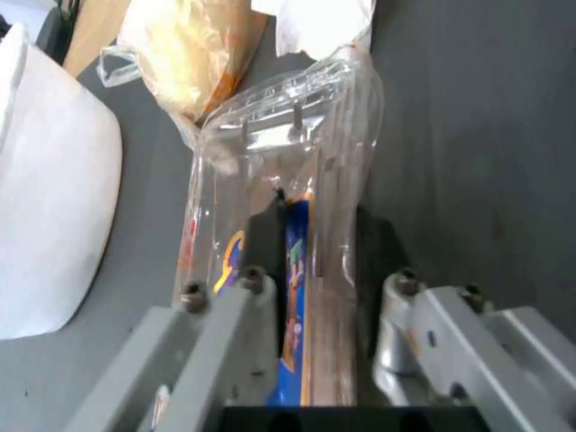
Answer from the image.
- is point [344, 326] more distant from the lens than point [40, 408]
- no
- Check if point [49, 35] is closer to camera than point [417, 114].
- no
- How far does point [147, 168] lie from the point of view of this shot?
- 9.8 in
- Order point [556, 44] and point [27, 269] by distance to the camera: which is closest?
- point [556, 44]
- Between point [147, 168] and point [40, 408], what's the distance?
- 8.1 in
